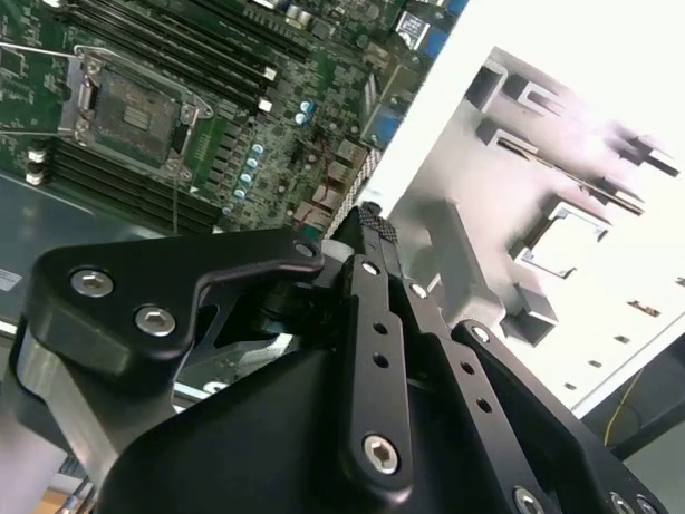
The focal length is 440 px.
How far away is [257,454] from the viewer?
2.52 inches

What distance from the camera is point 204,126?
1.092 feet

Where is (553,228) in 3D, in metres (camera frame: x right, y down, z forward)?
(0.176, -0.024, 0.368)

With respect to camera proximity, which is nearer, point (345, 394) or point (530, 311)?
point (345, 394)

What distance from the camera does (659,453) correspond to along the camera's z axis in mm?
1706

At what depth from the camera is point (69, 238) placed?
1.093 ft

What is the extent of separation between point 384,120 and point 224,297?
0.149 m

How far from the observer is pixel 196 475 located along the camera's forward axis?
0.187 feet

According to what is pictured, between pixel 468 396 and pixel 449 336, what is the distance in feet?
0.102

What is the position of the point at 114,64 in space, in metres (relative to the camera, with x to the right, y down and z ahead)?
(-0.162, -0.137, 0.309)

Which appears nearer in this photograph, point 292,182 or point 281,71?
point 281,71

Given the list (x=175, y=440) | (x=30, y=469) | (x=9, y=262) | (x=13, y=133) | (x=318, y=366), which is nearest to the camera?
(x=175, y=440)

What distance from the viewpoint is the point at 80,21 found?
296 millimetres

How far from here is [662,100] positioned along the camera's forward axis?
1.093ft

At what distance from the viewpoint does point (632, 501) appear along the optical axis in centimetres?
8.5

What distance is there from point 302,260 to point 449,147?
0.892 feet

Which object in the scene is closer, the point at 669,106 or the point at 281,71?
the point at 281,71

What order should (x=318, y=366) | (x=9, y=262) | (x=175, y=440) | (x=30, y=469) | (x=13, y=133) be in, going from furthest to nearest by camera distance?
(x=30, y=469), (x=13, y=133), (x=9, y=262), (x=318, y=366), (x=175, y=440)

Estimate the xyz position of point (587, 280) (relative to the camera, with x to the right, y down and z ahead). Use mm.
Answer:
(232, 22, 419)

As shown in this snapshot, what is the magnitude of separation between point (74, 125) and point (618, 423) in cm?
203.2

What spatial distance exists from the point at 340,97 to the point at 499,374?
0.845 ft

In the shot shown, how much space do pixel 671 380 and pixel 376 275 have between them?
192.9 centimetres

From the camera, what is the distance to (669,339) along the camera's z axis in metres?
0.452
